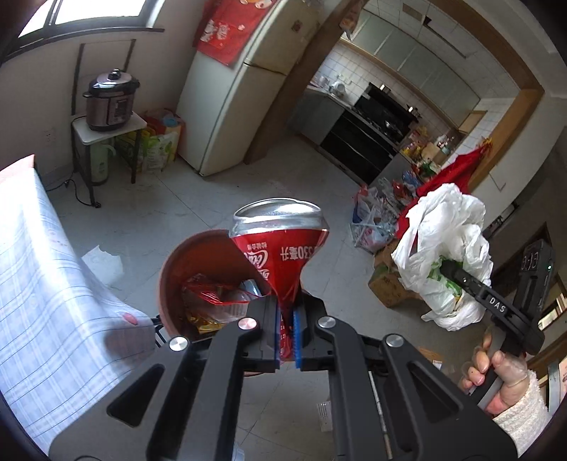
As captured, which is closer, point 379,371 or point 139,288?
point 379,371

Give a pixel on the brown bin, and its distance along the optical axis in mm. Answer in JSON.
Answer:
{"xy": [170, 280], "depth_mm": 297}

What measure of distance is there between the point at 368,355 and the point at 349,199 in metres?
2.517

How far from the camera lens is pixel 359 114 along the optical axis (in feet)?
8.272

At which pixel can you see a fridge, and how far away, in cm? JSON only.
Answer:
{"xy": [227, 116], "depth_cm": 116.7}

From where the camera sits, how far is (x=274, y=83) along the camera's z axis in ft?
4.085

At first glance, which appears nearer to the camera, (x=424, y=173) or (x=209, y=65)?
(x=209, y=65)

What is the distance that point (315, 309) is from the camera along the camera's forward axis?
9.1 cm

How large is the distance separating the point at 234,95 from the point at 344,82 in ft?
8.393

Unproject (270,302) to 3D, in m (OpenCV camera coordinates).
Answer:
(-0.006, 0.034, 0.095)

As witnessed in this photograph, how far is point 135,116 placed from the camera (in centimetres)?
86.0

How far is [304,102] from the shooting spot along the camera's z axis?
2286mm

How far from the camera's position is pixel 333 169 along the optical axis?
2810 millimetres

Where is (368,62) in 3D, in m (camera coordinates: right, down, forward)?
(1.267, -2.495, 2.411)

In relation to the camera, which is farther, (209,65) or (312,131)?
(312,131)

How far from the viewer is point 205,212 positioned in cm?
130.8

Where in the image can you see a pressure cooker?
(110, 100)

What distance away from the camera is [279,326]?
83mm

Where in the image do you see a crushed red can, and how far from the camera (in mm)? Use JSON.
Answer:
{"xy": [280, 244], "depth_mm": 91}

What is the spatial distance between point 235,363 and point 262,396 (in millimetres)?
1023

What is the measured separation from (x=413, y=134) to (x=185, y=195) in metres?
3.102
